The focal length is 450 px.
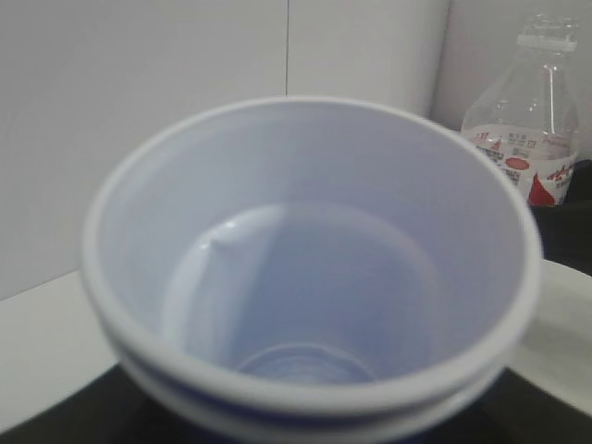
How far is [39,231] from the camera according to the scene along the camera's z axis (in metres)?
0.360

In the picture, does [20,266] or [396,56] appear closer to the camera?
[20,266]

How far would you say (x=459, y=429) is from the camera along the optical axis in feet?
0.240

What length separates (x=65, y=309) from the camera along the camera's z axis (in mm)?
345

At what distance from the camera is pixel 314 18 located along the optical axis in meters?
0.503

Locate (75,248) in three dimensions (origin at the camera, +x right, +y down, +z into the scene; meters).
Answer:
(-0.187, 0.035, 0.388)

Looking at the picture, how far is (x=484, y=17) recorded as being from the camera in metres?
0.699

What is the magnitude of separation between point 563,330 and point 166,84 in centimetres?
37.6

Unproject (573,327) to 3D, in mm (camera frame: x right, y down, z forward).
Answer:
(212, 92, 351)

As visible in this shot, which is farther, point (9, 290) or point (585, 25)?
point (585, 25)

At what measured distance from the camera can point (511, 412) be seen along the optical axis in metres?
0.068

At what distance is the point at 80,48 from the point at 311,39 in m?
0.258

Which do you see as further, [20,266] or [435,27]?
[435,27]

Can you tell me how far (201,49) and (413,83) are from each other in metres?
0.417

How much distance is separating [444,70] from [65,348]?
0.693 m

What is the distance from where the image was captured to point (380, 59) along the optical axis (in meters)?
0.627

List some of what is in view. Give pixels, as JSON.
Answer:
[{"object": "bottle", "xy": [533, 139]}]

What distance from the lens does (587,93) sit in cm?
64.9
